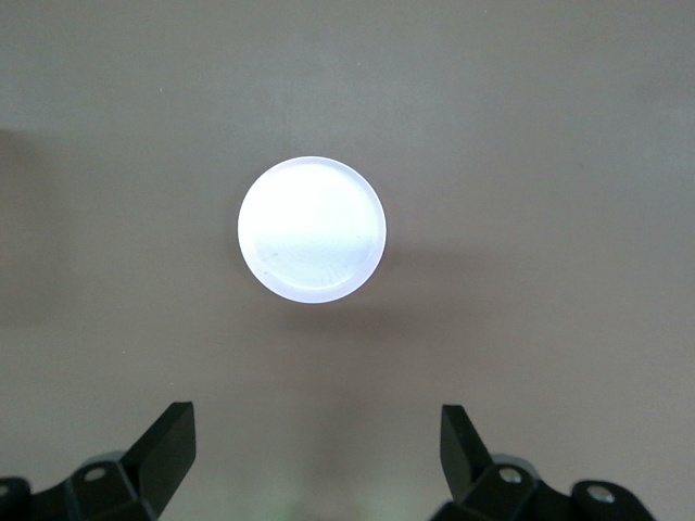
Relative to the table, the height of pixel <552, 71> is 0.0 cm.
